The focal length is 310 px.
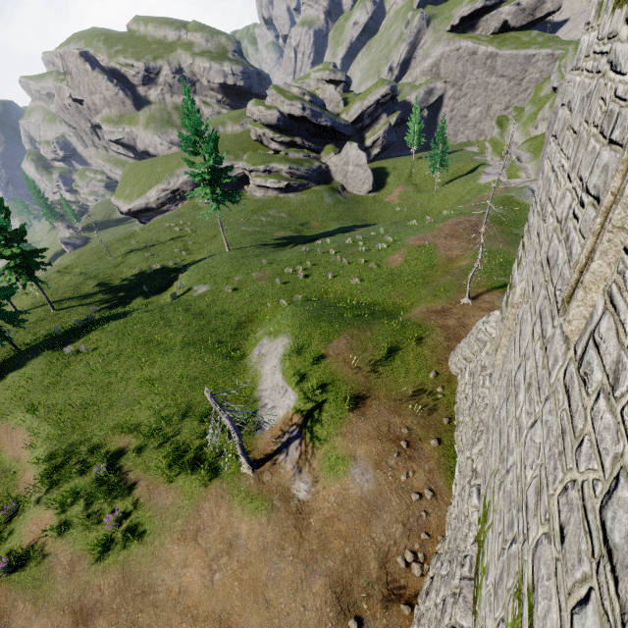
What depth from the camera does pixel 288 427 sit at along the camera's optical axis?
42.6 ft

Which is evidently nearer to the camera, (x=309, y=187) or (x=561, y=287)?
(x=561, y=287)

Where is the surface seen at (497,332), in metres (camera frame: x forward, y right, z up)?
(10.36, 6.04, -0.60)

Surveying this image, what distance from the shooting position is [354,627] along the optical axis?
8594 mm

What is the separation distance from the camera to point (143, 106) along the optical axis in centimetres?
6669

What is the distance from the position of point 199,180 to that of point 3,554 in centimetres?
2895

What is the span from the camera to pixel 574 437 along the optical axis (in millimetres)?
3188

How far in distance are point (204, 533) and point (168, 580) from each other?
164 cm

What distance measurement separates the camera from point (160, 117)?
66.2 metres

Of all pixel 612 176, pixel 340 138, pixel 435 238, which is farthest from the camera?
pixel 340 138

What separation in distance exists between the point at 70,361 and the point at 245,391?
12.3m

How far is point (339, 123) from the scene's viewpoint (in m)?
58.1

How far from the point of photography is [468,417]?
1055 centimetres

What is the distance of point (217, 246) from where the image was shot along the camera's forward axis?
37.8 m

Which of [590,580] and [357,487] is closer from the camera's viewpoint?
[590,580]

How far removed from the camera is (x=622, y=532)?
7.11 ft

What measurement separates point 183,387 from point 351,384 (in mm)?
9306

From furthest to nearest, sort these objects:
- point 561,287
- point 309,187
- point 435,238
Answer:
point 309,187 > point 435,238 > point 561,287

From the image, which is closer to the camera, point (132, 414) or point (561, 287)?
point (561, 287)

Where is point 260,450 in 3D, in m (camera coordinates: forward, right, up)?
(12.99, -2.21, -5.66)

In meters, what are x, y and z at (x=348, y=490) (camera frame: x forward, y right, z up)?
(10.61, 1.18, -5.95)

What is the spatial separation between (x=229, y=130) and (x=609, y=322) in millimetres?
73247

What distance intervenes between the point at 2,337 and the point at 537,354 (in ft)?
97.7
